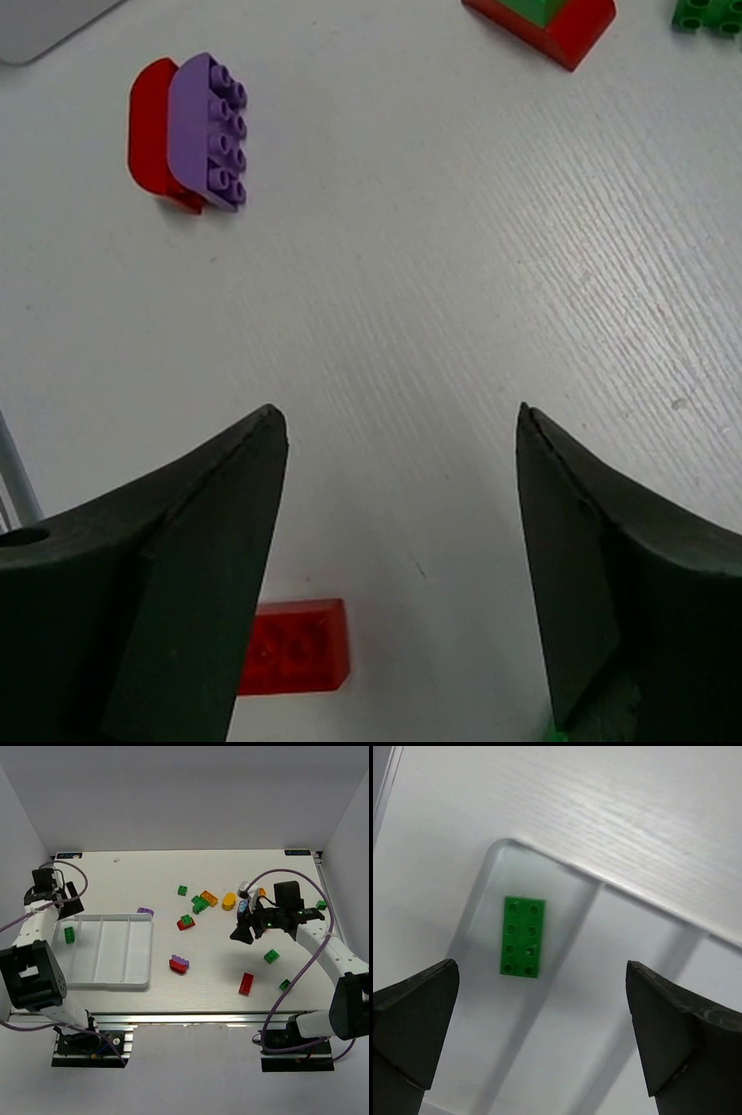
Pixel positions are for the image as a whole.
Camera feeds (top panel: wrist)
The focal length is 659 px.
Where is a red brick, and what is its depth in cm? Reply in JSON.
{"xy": [291, 644], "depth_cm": 26.6}
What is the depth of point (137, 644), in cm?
7.5
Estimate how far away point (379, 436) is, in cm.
29.0
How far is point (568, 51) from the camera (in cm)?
27.9
